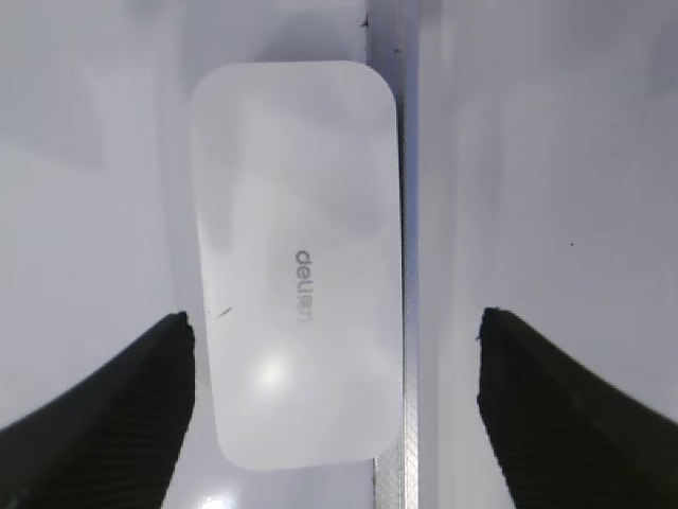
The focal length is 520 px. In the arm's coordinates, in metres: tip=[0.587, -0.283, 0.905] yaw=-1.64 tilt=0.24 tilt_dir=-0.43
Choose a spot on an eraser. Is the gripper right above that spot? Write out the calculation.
Eraser: pixel (297, 265)
Going straight down, the gripper lands at: (323, 294)
Error right in the image ≈ -0.008 m
Error up in the image ≈ 0.008 m
Image right, in the arm's axes = (cos(yaw), sin(yaw)) = (cos(-1.64), sin(-1.64)) = (-0.069, -0.998)
Image up, in the arm's axes = (-sin(yaw), cos(yaw)) = (0.998, -0.069)
Move = error right × image right + error up × image up = -0.008 × (-0.069, -0.998) + 0.008 × (0.998, -0.069) = (0.009, 0.007) m
Target = tip + move = (0.587, -0.283) + (0.009, 0.007) = (0.596, -0.276) m
Distance to move = √(0.009² + 0.007²) = 0.011 m
Lined up (within 0.02 m)? 0.011 < 0.02, so yes
